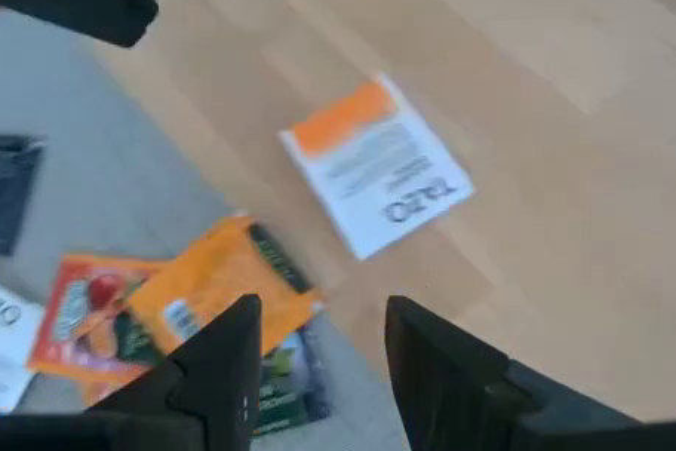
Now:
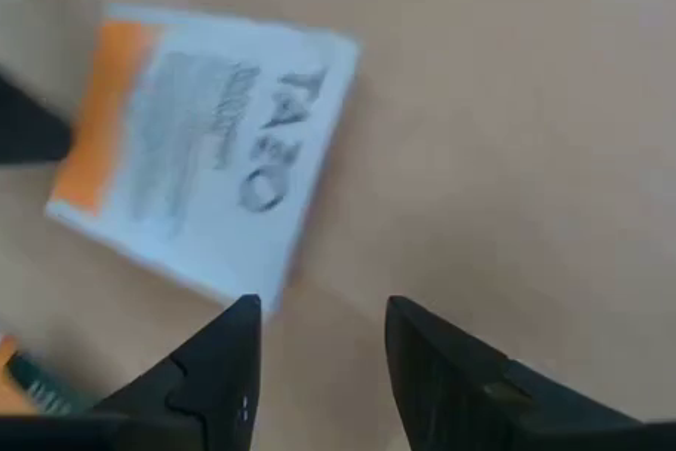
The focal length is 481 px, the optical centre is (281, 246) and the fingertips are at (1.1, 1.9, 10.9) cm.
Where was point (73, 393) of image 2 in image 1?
[290, 258]
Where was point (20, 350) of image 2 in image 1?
[253, 222]
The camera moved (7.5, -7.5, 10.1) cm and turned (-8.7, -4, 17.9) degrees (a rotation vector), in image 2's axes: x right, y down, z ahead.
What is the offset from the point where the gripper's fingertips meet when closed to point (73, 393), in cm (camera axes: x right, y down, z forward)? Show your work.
In image 1: (290, 258)
Lens distortion: small
Corrected for the turn = (290, 258) rotated by (8.7, 4, -17.9) degrees = (315, 177)
Disparity in x = 315 − 73 = 242 px
Pixels from centre = 315 − 281 = 34 px
Depth = (focal length × move right − pixels from centre × move ahead) / disparity = (481 × 7.5 − 34 × 10.1) / 242 = (3607.5 − 343.4) / 242 = 3264.1 / 242 = 13.5 cm
Right of the camera = (x − centre x) × depth / focal length = (73 − 281) × 13.5 / 481 = -5.8 cm
Down from the camera = (y − centre y) × depth / focal length = (393 − 246) × 13.5 / 481 = 4.1 cm
Offset = (right, down, depth) − fingertips = (-5.8, 4.1, 13.5) − (1.1, 1.9, 10.9) = (-6.9, 2.2, 2.6) cm
Between the fingers? no
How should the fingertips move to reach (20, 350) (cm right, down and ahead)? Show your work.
In image 1: (253, 222)
Lens distortion: small
Corrected for the turn = (253, 222) rotated by (8.7, 4, -17.9) degrees = (268, 154)
Disparity in x = 268 − 20 = 248 px
Pixels from centre = 268 − 281 = -13 px
Depth = (focal length × move right − pixels from centre × move ahead) / disparity = (481 × 7.5 − (-13) × 10.1) / 248 = (3607.5 − (-131.3)) / 248 = 3738.8 / 248 = 15.1 cm
Right of the camera = (x − centre x) × depth / focal length = (20 − 281) × 15.1 / 481 = -8.2 cm
Down from the camera = (y − centre y) × depth / focal length = (350 − 246) × 15.1 / 481 = 3.3 cm
Offset = (right, down, depth) − fingertips = (-8.2, 3.3, 15.1) − (1.1, 1.9, 10.9) = (-9.3, 1.4, 4.2) cm
Between the fingers? no
